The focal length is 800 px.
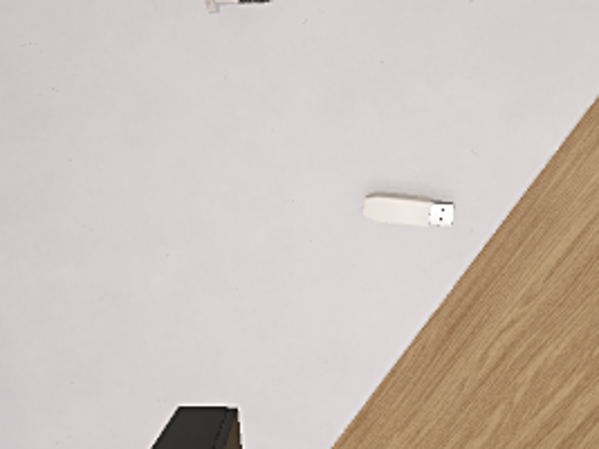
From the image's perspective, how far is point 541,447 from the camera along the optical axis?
49.34 inches

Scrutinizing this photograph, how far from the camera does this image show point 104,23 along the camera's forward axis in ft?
1.345

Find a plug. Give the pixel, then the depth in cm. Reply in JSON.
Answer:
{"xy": [407, 209], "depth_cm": 41.3}

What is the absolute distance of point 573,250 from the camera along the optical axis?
1.125 metres

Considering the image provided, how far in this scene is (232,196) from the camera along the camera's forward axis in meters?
0.434

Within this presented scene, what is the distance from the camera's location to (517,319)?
117.8 cm

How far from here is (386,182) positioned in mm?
418

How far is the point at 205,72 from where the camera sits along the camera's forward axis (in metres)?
0.411

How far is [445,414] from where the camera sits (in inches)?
49.39
